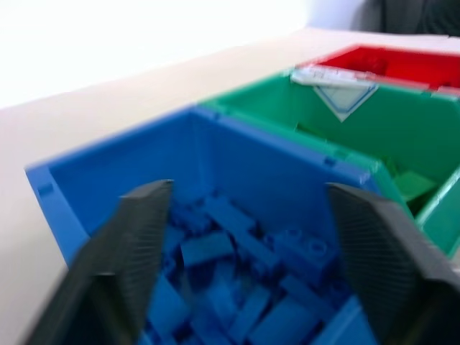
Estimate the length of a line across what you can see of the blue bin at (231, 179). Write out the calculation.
Real span ≈ 17.5 cm
Edge pixels: (33, 189), (369, 173)
Span in pixels = sqrt((369 - 33)^2 + (189 - 173)^2) = 336 px
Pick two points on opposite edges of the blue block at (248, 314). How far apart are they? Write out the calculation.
Real span ≈ 1.0 cm
Edge pixels: (241, 310), (257, 320)
Span in pixels = sqrt((257 - 241)^2 + (320 - 310)^2) = 19 px
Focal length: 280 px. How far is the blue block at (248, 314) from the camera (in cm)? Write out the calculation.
Distance from the camera = focal length * real span / span in pixels = 280 * 1.0 / 19 = 14.7 cm
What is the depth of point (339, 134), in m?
0.29
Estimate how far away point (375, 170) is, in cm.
13.3
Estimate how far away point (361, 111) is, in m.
0.26
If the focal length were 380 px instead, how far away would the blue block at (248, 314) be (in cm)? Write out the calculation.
Distance from the camera = focal length * real span / span in pixels = 380 * 1.0 / 19 = 20.0 cm
